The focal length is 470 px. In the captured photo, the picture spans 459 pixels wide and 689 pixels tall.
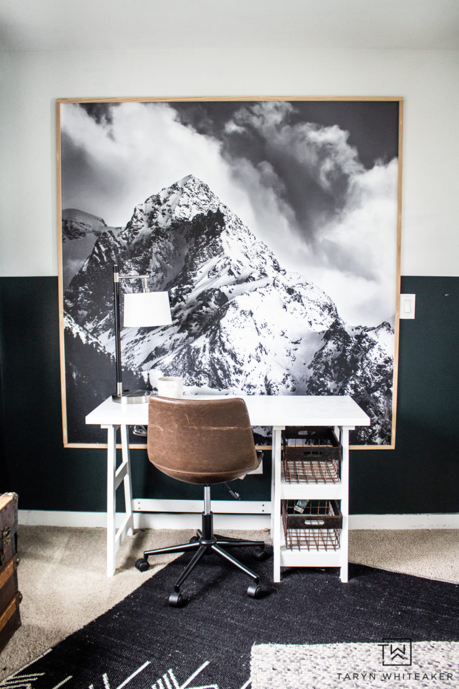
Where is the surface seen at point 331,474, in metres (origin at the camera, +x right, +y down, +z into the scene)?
(0.50, 0.64, 2.31)

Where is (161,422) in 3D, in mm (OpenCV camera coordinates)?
(-281, 324, 1958)

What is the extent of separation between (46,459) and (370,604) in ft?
6.03

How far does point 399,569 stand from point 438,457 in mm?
674

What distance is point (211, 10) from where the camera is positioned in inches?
84.2

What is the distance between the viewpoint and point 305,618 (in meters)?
1.92

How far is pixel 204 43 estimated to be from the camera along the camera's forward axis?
2424 millimetres

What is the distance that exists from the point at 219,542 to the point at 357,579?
0.66 meters

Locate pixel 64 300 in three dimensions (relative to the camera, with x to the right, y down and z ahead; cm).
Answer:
(-91, -24, 261)

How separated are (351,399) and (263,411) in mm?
580

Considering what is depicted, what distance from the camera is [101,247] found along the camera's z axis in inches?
102

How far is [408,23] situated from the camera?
2.22 metres

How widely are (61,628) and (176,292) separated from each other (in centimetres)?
162

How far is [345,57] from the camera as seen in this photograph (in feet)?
8.10

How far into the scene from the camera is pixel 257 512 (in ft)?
8.68

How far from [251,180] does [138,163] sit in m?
0.61

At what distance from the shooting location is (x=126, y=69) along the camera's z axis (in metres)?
2.50

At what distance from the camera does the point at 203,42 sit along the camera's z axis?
241cm
